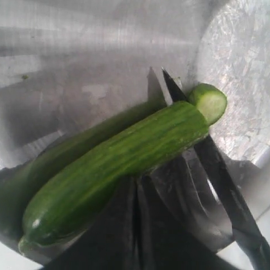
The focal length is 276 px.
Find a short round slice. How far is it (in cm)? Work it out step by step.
Location: (209, 101)
Opposite edges: (197, 84), (221, 115)
Size in pixels = √((221 − 197)² + (115 − 84)²) = 39 px
True size ≈ 2.2 cm
Depth = focal length × true size / size in pixels = 276 × 2.2 / 39 = 15.6 cm
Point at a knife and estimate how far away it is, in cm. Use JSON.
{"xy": [217, 168], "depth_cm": 15.3}
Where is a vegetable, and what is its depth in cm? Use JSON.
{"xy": [121, 166], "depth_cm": 11.1}
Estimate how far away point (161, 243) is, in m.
0.07
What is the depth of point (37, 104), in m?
0.12
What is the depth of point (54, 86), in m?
0.12
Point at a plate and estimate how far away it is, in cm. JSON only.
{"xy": [256, 67], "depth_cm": 17.9}
